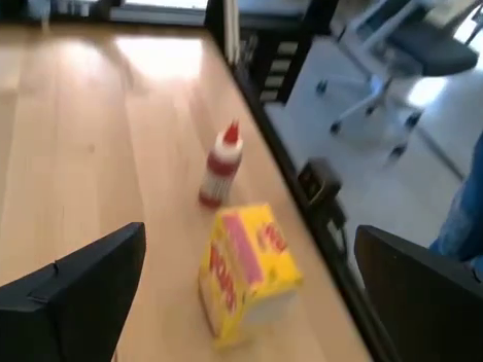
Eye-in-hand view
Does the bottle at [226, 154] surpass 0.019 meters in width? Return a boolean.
true
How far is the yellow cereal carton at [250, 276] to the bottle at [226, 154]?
0.147 meters
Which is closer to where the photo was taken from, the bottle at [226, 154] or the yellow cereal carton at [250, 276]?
the yellow cereal carton
